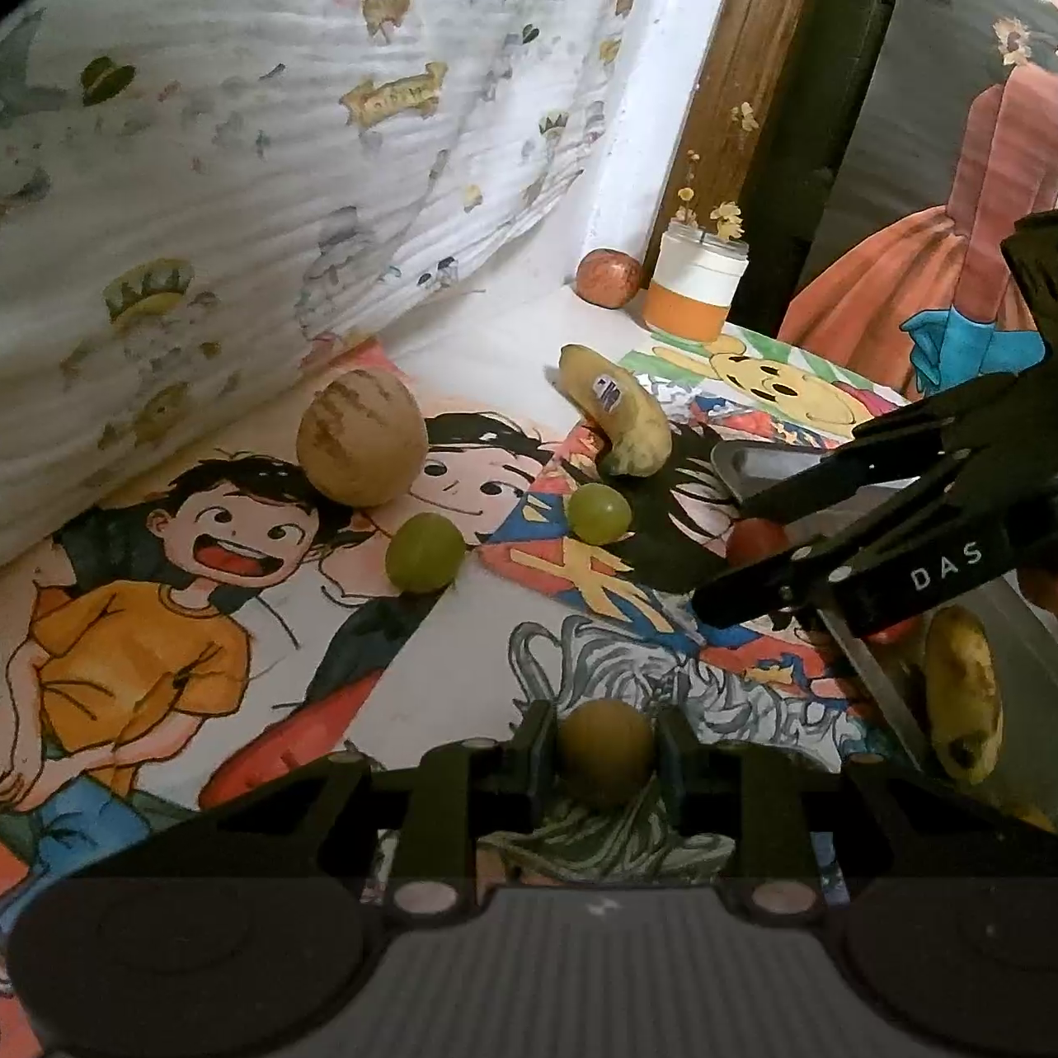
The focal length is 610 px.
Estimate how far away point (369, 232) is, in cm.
23.2
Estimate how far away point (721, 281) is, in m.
0.498
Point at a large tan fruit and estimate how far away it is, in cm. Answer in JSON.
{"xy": [362, 440], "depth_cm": 19.9}
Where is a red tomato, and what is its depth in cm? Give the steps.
Location: (765, 533)
Endpoints: (725, 548), (783, 528)
Size in pixels = sqrt((783 - 725)^2 + (548 - 528)^2) = 61 px
Real size: about 2.6 cm
Distance = focal length * real size / size in pixels = 610 * 2.6 / 61 = 26.0 cm
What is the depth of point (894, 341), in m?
0.743
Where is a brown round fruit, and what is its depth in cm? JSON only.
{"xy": [605, 739], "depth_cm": 13.8}
